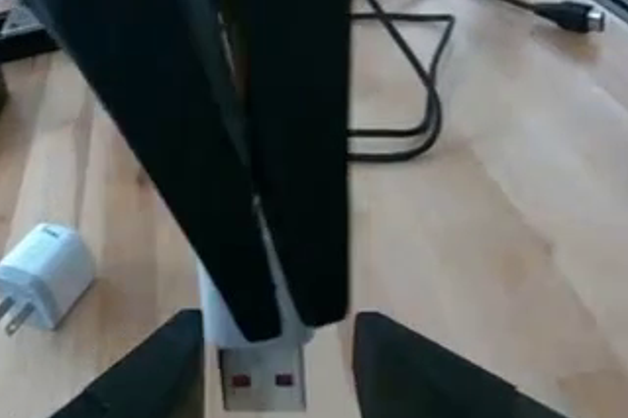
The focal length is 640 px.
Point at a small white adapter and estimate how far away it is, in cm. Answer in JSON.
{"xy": [38, 281], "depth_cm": 29.0}
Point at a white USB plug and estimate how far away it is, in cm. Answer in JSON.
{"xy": [260, 375], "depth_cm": 8.3}
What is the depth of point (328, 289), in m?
0.07
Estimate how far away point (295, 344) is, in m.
0.08
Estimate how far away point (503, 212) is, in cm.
30.9
